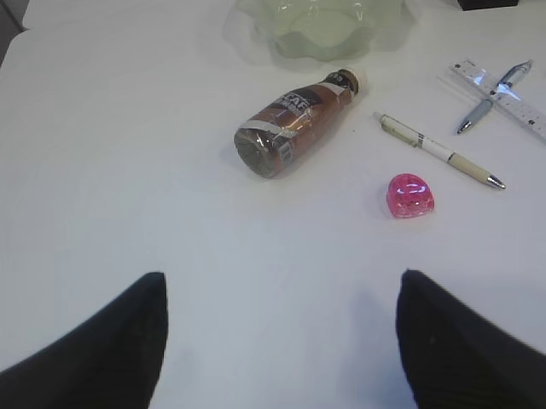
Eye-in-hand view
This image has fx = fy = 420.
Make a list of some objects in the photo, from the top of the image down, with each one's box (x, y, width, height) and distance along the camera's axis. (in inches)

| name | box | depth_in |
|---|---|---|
| pale green bowl | [236, 0, 168, 60] | 22.4 |
| clear plastic ruler | [451, 60, 95, 80] | 17.8 |
| blue pen | [457, 60, 76, 75] | 18.6 |
| brown bottle | [235, 69, 130, 109] | 15.2 |
| beige pen | [374, 112, 132, 77] | 17.6 |
| pink candy | [386, 174, 48, 44] | 15.0 |

